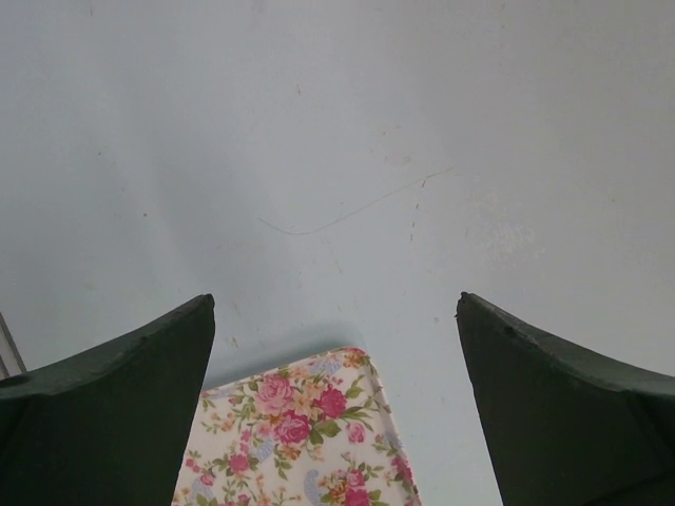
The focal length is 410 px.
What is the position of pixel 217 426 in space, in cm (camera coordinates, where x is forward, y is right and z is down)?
(34.8, -10.5, 14.4)

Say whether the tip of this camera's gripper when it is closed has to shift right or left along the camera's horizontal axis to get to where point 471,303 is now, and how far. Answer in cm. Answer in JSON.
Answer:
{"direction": "right", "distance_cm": 4.5}

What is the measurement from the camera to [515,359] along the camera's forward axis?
3.96 inches

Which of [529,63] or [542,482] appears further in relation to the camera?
[529,63]

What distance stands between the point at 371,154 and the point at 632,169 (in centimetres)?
21.8

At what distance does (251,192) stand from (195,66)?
0.109 m

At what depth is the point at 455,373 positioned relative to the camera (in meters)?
0.351

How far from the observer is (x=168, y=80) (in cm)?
32.8

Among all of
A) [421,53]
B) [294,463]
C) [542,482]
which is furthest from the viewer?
[294,463]

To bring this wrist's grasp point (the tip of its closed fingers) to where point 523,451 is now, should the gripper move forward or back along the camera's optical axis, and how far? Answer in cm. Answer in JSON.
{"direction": "back", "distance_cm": 5.2}

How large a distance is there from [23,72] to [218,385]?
0.974 feet

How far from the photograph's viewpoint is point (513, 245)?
0.343 metres

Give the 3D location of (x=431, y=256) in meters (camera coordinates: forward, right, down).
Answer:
(0.343, 0.075, 0.000)

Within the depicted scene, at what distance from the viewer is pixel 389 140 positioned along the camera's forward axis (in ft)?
1.098

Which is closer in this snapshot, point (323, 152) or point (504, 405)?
point (504, 405)

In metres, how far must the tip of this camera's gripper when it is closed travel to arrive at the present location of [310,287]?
0.195

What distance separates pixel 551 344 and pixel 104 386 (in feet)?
0.321

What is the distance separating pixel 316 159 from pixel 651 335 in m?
0.323

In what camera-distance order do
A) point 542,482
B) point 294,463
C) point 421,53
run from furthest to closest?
point 294,463 > point 421,53 > point 542,482

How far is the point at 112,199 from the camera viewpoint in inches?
13.14

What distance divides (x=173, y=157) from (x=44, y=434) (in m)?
0.302

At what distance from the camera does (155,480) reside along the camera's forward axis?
10.3cm

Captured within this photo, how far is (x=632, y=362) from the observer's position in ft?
1.159

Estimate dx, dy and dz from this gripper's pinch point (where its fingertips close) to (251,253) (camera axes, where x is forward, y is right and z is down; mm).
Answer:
(190, -72, -20)

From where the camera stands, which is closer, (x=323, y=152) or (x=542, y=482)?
(x=542, y=482)

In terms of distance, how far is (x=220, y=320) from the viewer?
344 mm

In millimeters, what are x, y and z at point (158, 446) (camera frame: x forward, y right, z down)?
(105, -47, 49)
